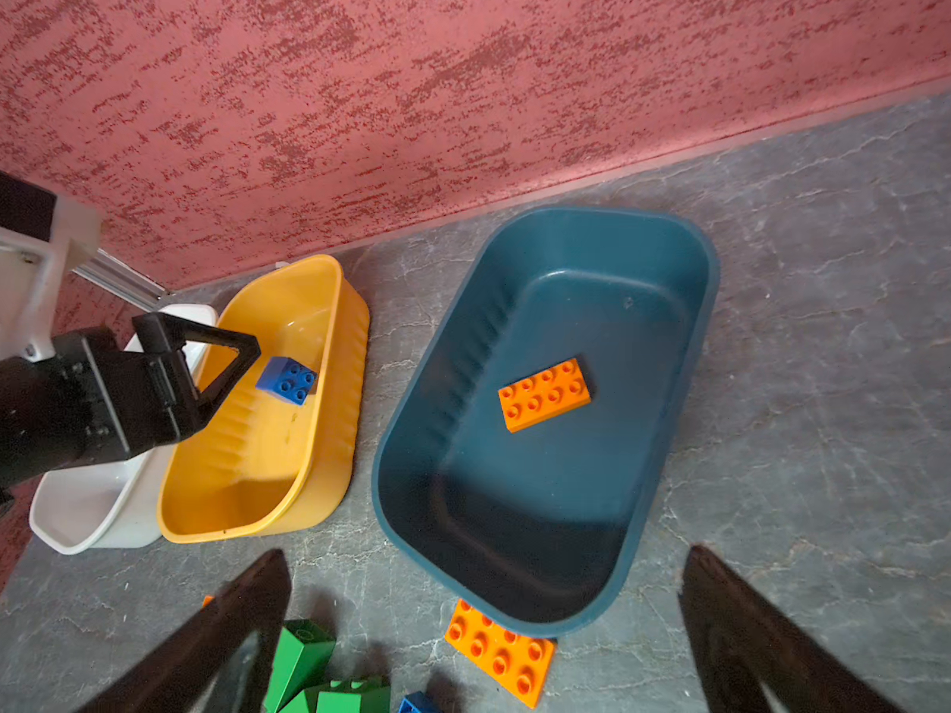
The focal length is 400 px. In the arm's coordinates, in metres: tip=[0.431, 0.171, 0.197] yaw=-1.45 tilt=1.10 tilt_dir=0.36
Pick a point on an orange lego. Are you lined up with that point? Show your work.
Orange lego: pixel (545, 391)
Spot straight below the gripper: (584, 597)
Error right in the image ~ -0.019 m
Error up in the image ~ 0.123 m
Image right, in the arm's axes = (cos(yaw), sin(yaw)) = (cos(-1.45), sin(-1.45)) = (0.121, -0.993)
Image up, in the arm's axes = (-sin(yaw), cos(yaw)) = (0.993, 0.121)
Move = error right * image right + error up * image up = -0.019 * (0.121, -0.993) + 0.123 * (0.993, 0.121) = (0.120, 0.034) m
Goal = tip + move = (0.431, 0.171) + (0.120, 0.034) = (0.551, 0.205) m
Distance to move = sqrt(0.120**2 + 0.034**2) = 0.125 m
Lined up (within 0.02 m)? 0.125 >= 0.02, so no
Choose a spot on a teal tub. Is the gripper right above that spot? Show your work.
Teal tub: pixel (626, 259)
Spot straight below the gripper: (584, 597)
Error right in the image ~ 0.056 m
Error up in the image ~ 0.204 m
Image right, in the arm's axes = (cos(yaw), sin(yaw)) = (cos(-1.45), sin(-1.45)) = (0.121, -0.993)
Image up, in the arm's axes = (-sin(yaw), cos(yaw)) = (0.993, 0.121)
Move = error right * image right + error up * image up = 0.056 * (0.121, -0.993) + 0.204 * (0.993, 0.121) = (0.209, -0.031) m
Goal = tip + move = (0.431, 0.171) + (0.209, -0.031) = (0.640, 0.140) m
Distance to move = sqrt(0.209**2 + (-0.031)**2) = 0.211 m
Lined up (within 0.02 m)? 0.211 >= 0.02, so no
